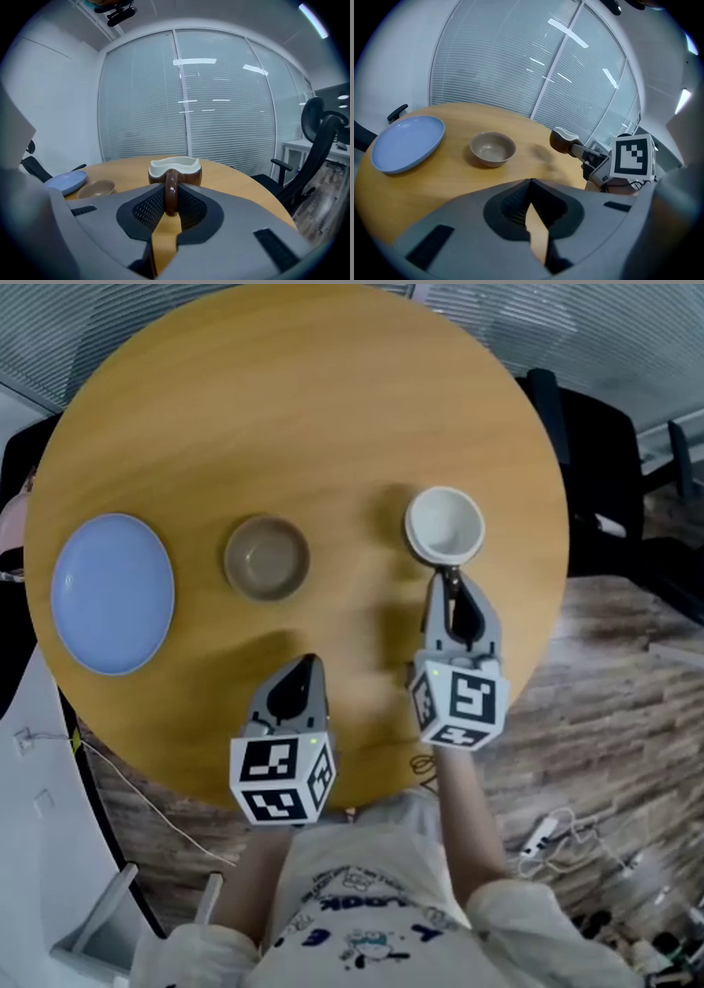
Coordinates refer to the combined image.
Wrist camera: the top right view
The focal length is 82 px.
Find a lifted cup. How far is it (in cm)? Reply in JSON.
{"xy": [562, 139], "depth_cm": 23.9}
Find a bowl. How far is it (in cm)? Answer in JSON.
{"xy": [493, 148], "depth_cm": 23.2}
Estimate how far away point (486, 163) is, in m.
0.161
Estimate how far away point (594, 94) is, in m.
0.779
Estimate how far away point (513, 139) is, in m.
0.326
